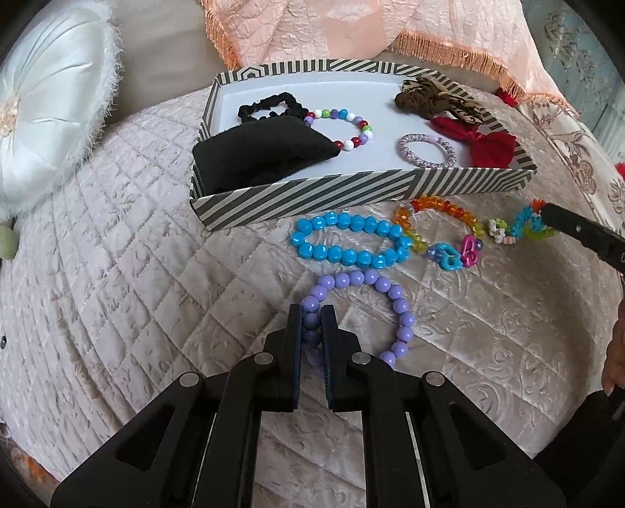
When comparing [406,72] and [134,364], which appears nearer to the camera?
[134,364]

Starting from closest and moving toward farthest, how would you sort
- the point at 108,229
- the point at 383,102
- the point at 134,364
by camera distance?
the point at 134,364 → the point at 108,229 → the point at 383,102

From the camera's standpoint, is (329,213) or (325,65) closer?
(329,213)

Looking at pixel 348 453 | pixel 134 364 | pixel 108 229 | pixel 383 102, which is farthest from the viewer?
pixel 383 102

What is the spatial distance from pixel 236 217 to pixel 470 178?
183mm

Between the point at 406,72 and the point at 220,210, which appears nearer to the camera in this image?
the point at 220,210

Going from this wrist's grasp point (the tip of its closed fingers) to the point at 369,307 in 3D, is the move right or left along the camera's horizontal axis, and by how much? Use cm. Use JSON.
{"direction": "right", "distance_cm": 3.6}

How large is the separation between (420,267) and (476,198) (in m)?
0.107

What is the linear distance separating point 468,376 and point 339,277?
4.20 inches

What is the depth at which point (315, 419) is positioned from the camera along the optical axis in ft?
0.351

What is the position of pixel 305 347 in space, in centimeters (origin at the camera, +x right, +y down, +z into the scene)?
(-0.2, 4.8, 12.0)

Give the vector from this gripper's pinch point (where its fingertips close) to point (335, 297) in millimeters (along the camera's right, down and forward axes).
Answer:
(16, -11, 10)

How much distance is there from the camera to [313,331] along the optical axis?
121 mm

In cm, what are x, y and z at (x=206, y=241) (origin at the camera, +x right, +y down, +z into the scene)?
(-7.4, -1.0, 16.1)

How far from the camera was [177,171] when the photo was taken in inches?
7.77

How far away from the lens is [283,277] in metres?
0.147

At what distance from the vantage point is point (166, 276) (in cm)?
14.9

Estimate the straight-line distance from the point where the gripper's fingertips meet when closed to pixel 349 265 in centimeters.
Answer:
4.3

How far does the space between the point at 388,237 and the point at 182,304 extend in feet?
0.476

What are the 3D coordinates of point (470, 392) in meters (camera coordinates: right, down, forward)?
(0.100, 0.085, 0.107)

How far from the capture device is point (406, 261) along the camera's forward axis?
0.151 metres

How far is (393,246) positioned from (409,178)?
0.158 feet

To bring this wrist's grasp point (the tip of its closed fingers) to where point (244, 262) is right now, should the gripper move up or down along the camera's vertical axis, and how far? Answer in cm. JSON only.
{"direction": "up", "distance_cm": 3.1}

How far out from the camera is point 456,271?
147mm

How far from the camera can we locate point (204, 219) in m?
0.146

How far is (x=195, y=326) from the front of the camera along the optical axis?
0.432 feet

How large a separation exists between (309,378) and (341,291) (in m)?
0.054
